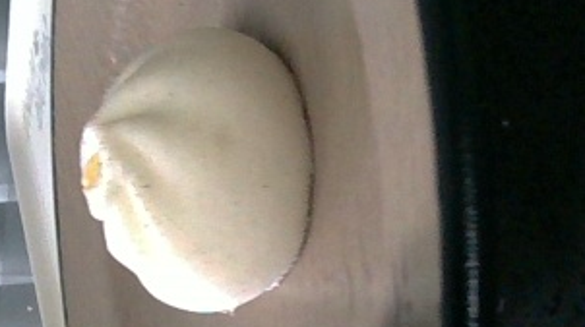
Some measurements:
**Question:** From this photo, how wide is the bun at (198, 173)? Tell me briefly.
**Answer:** The bun at (198, 173): about 43 mm.

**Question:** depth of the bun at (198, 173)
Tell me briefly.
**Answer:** Looks like 137 mm.

